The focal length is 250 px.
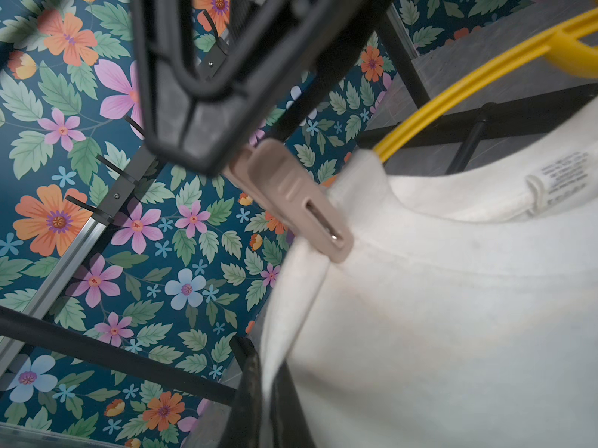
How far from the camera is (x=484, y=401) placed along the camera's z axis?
0.304 ft

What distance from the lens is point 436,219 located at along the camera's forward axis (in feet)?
0.359

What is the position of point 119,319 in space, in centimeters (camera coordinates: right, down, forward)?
(-36.0, 17.9, 46.2)

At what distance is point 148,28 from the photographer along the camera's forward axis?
46 millimetres

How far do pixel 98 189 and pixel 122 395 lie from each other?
1.311 ft

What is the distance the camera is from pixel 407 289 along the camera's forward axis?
0.344 ft

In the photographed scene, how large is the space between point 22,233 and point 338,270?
541mm

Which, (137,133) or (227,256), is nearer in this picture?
(137,133)

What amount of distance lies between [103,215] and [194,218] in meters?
0.164

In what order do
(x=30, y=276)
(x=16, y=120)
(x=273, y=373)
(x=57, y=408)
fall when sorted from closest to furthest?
(x=273, y=373) < (x=16, y=120) < (x=30, y=276) < (x=57, y=408)

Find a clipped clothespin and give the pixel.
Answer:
(293,197)

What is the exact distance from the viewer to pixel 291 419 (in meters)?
0.060

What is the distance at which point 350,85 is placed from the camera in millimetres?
706

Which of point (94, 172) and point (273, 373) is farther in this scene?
point (94, 172)

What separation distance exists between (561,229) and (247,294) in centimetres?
56.9

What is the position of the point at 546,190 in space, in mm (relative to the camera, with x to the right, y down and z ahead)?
(101, -13, 117)

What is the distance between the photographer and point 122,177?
1.322ft

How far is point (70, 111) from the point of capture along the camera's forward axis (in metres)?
0.378
